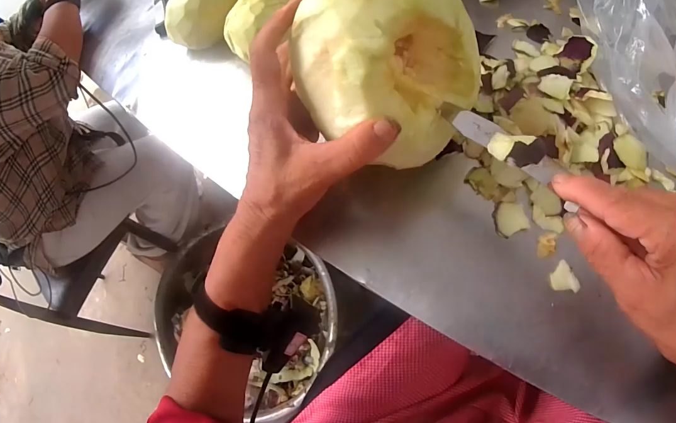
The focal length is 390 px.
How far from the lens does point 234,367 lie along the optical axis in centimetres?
28.4

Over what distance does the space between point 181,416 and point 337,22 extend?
0.985ft

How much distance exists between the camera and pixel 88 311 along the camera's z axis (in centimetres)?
131.5

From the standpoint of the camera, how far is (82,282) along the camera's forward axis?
84.4 cm

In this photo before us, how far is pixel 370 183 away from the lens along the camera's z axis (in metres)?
0.307

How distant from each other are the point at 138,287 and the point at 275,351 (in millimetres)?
1221

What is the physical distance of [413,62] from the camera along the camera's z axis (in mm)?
239

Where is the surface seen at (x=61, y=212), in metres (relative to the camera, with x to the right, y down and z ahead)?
(-0.621, 0.005, 0.701)

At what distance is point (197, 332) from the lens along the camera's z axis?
0.279 m

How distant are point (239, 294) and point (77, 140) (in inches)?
29.69

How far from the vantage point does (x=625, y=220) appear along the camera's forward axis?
143 mm

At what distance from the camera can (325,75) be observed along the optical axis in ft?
0.736

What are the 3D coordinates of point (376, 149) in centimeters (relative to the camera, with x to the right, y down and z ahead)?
(2.2, -3.5, 21.8)

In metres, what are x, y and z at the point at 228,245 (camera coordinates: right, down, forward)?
(-0.078, 0.024, 0.267)

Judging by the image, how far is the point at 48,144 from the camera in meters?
0.597
